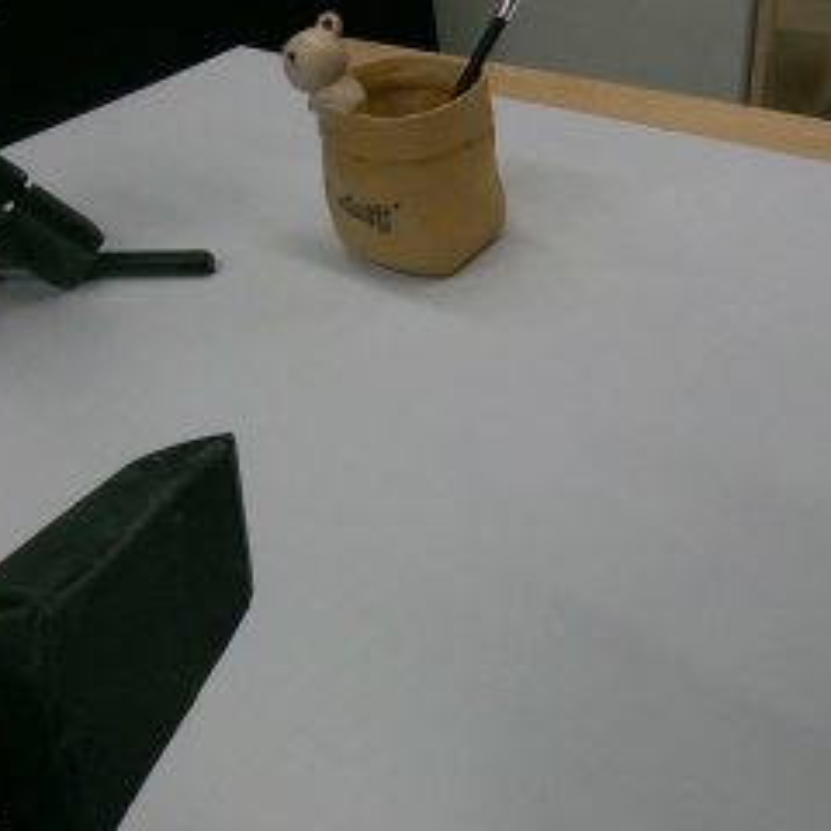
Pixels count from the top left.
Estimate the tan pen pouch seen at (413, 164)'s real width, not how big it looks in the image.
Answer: Probably around 7.5 centimetres.
